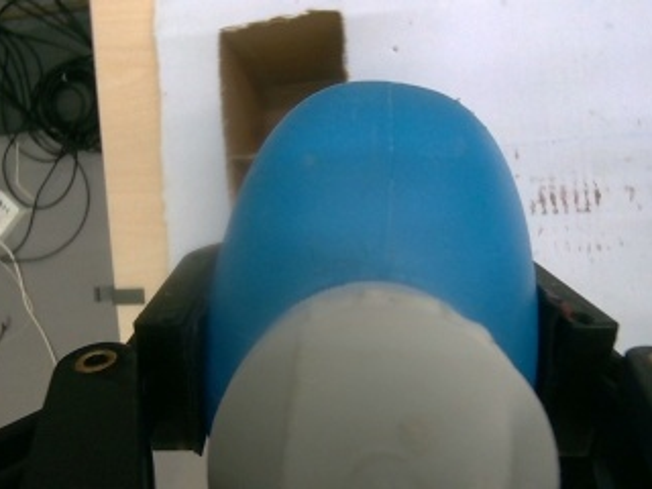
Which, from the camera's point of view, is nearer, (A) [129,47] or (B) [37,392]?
(A) [129,47]

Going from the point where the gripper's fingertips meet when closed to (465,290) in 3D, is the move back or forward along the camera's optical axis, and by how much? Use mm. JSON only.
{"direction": "back", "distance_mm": 40}

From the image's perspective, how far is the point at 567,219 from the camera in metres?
0.49

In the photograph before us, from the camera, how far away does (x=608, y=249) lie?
0.49m

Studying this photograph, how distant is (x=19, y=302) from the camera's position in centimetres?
116.5

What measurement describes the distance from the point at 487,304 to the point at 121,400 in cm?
5.8

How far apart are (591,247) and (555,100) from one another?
6.38 inches

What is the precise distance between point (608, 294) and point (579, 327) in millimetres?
492

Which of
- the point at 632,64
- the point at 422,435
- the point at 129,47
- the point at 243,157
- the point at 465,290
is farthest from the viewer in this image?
the point at 129,47

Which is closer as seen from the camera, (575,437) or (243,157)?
(575,437)

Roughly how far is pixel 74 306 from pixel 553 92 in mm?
1192

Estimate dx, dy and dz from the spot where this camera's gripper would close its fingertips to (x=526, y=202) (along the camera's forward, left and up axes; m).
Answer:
(0.377, -0.212, 0.052)

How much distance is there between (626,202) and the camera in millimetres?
481

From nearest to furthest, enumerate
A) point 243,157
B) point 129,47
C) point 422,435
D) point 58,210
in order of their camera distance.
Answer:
point 422,435, point 243,157, point 129,47, point 58,210

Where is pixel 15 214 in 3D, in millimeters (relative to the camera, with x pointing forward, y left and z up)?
(1143, 841, 80)

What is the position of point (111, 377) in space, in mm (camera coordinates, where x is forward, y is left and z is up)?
(63, 32, -20)

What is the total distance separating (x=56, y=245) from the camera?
1144 mm

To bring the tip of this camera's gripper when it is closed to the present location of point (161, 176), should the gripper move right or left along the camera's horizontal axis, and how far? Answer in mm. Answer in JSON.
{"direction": "left", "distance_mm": 198}

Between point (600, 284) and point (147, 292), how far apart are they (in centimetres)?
51.8

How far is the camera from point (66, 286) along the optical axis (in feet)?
3.78

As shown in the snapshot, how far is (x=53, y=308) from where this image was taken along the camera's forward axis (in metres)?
1.16

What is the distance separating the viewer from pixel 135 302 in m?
0.54

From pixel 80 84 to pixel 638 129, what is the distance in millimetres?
1175

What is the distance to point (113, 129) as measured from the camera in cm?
52.1

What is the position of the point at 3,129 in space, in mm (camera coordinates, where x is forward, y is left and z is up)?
(1119, 858, 306)

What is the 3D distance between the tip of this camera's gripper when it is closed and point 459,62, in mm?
446

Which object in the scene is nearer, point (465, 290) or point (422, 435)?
point (422, 435)
